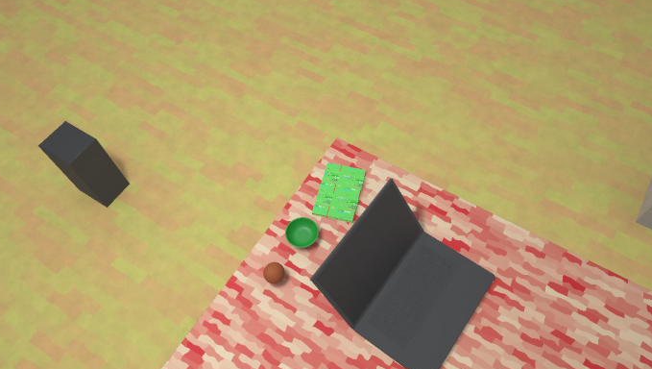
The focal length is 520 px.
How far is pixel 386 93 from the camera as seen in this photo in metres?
2.789

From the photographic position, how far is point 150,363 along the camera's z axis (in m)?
2.137

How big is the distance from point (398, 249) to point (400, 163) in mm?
1242

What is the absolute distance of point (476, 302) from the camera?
130.5 cm

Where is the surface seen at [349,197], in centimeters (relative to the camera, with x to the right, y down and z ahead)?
(6.7, 3.7, 148.4)

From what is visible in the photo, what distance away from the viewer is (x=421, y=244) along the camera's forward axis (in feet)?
4.576

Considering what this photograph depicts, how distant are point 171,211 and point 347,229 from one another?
1.315 meters

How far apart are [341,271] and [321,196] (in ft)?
1.016

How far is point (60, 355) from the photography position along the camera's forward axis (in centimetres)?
217.9

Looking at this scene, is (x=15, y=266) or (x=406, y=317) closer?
(x=406, y=317)

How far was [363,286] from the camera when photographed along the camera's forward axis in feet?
4.241

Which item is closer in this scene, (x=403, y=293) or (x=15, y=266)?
(x=403, y=293)

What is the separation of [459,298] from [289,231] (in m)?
0.487

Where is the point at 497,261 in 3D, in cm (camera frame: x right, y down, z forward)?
(46.1, 20.7, 136.8)

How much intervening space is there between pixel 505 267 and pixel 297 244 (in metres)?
0.562

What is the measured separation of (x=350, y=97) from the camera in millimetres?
2789

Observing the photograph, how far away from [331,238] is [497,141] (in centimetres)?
148.3

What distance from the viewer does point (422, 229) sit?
55.53 inches

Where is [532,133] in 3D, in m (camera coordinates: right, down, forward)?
(1.059, -0.263, 2.601)

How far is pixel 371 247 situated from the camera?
1.293 metres
